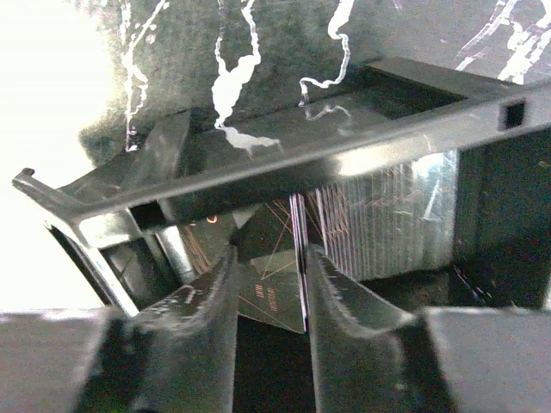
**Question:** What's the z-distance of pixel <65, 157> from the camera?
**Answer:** 14.4 centimetres

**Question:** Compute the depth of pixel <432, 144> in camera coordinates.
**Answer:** 8.1 centimetres

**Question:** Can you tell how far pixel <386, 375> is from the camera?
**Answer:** 4.3 centimetres

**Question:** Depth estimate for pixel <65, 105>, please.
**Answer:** 13.4 centimetres

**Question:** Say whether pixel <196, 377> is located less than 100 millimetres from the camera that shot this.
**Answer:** yes

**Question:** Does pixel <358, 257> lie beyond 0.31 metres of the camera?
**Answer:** no

